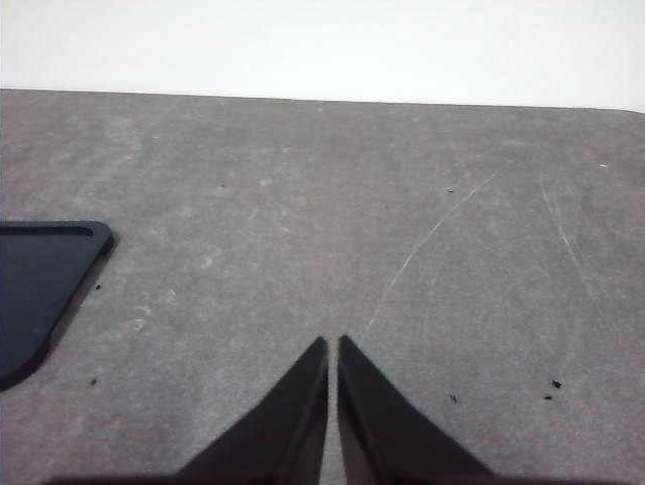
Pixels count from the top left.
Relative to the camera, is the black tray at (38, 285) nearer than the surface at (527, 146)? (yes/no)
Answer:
yes
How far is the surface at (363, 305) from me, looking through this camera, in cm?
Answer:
31.1 cm
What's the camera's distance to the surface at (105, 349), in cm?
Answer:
27.3 cm
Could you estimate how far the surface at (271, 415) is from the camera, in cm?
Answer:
8.3 cm
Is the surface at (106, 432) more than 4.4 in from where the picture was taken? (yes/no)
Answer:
yes
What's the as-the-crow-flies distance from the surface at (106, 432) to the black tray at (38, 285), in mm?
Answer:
136 mm
